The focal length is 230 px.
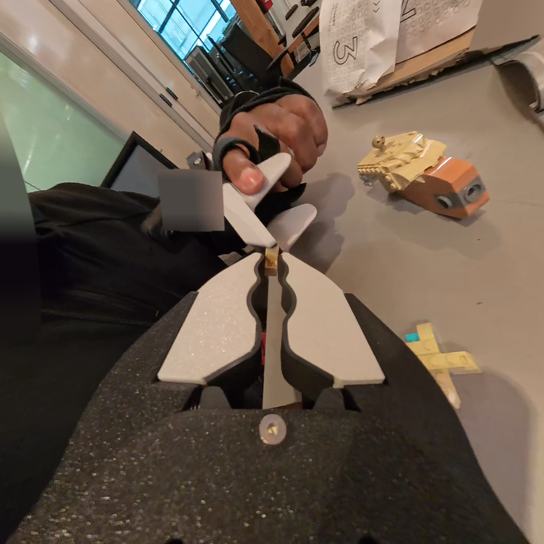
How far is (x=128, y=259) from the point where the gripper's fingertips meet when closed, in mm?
237

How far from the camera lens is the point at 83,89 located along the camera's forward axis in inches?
80.13

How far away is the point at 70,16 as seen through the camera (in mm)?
2142

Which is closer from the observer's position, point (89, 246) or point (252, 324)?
point (252, 324)

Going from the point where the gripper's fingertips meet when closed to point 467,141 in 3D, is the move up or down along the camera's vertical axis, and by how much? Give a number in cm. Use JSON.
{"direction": "up", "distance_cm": 10.7}

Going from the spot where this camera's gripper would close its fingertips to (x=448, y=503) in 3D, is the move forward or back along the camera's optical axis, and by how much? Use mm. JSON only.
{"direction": "back", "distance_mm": 103}

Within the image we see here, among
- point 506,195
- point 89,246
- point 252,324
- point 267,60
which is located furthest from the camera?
point 267,60

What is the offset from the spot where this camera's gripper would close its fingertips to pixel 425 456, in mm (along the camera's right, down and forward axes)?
(31, 47, -98)

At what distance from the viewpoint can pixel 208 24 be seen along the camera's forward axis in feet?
13.291

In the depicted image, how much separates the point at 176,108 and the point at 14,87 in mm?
1422

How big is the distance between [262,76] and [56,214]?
2.189 meters

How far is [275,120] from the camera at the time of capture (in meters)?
0.181

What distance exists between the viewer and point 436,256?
0.174 metres

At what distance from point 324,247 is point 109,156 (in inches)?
111.74

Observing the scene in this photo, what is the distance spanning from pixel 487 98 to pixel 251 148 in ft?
0.758

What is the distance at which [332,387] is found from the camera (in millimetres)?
64

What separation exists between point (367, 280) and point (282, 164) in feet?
0.400

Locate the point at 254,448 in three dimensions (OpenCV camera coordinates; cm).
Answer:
(-0.4, 3.6, 4.7)

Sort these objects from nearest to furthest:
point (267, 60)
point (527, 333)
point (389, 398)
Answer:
point (389, 398), point (527, 333), point (267, 60)

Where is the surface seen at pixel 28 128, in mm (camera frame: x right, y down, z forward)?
(-2063, -1217, 1931)

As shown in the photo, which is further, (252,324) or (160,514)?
(252,324)

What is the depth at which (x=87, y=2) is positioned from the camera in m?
2.365

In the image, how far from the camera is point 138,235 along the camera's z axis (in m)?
0.320

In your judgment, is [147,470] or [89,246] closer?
[147,470]

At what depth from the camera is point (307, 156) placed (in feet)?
0.620

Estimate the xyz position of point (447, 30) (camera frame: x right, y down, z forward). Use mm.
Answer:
(210, -289, 273)

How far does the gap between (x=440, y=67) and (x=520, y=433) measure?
1.130ft
